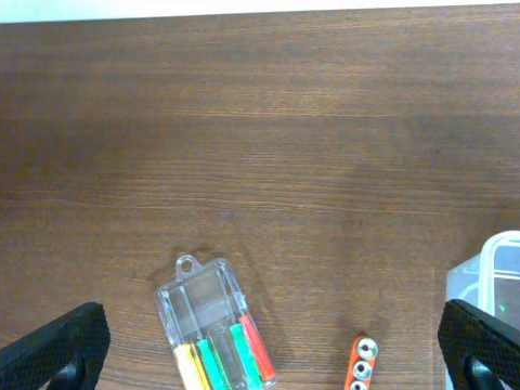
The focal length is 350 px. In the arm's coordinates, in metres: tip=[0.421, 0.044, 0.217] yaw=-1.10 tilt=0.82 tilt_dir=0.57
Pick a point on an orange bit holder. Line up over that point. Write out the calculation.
Orange bit holder: at (362, 363)
Where the gripper would land: (302, 327)
Gap right in the image ≈ 0.048 m
Gap up in the image ≈ -0.028 m
Image right, in the arm's axes = (cos(yaw), sin(yaw)) = (cos(-1.10), sin(-1.10)) = (0.454, -0.891)
Image up, in the arm's axes = (-sin(yaw), cos(yaw)) = (0.891, 0.454)
Move = gap right × image right + gap up × image up = 0.048 × (0.454, -0.891) + (-0.028) × (0.891, 0.454) = (-0.003, -0.055) m
New position = tip + move = (0.421, 0.044) + (-0.003, -0.055) = (0.418, -0.011) m
Length of the move = √((-0.003)² + (-0.055)²) = 0.055 m
Lined up to begin with (within 0.02 m)? 0.055 ≥ 0.02, so no
